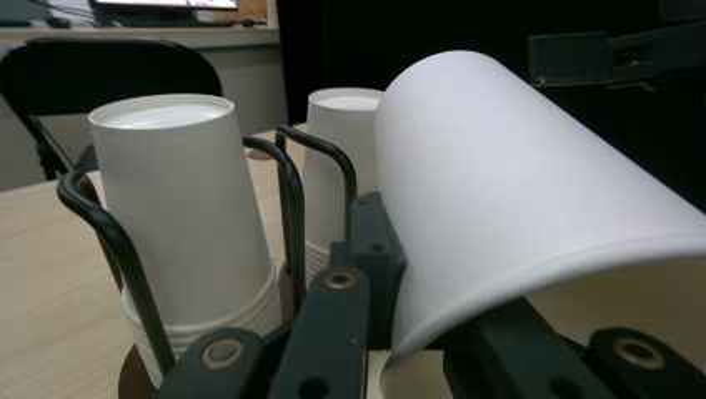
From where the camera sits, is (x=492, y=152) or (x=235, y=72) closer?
(x=492, y=152)

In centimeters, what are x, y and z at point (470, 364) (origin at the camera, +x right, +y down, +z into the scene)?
(2.1, 3.0, 6.5)

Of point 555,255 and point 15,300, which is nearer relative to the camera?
point 555,255

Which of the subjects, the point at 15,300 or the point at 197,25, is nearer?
the point at 15,300

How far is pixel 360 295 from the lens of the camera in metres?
0.065

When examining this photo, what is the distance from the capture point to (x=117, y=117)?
0.142m

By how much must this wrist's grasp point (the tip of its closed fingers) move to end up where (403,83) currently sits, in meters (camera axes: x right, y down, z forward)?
(0.010, -0.053, 0.030)

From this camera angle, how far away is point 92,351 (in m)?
0.222

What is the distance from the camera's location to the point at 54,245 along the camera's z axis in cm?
31.4

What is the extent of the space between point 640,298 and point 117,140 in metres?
0.174

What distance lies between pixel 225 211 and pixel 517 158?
0.391 feet

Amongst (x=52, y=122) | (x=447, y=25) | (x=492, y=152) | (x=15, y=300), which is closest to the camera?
(x=492, y=152)

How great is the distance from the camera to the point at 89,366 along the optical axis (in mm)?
213

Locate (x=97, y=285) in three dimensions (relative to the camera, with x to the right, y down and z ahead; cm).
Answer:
(-19.5, 6.5, 27.2)

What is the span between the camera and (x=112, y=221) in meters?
0.122

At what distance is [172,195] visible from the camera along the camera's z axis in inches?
5.44

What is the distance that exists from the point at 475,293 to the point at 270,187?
383 mm

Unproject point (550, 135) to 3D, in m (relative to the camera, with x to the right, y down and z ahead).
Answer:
(0.044, -0.014, 0.080)

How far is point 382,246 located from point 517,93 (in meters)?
0.059

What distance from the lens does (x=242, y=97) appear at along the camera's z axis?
5.266ft

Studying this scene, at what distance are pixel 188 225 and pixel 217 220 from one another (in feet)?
0.037

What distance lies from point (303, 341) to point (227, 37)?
61.97 inches

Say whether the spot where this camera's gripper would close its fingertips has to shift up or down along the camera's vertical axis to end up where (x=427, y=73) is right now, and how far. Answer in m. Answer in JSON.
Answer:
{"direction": "up", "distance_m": 0.054}

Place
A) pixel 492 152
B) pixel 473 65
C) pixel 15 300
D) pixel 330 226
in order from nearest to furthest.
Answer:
pixel 492 152, pixel 473 65, pixel 330 226, pixel 15 300

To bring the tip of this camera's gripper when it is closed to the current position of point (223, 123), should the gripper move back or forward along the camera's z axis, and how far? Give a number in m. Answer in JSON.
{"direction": "forward", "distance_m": 0.032}

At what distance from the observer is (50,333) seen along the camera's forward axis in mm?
233

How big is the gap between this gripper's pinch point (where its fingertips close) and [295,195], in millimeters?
60
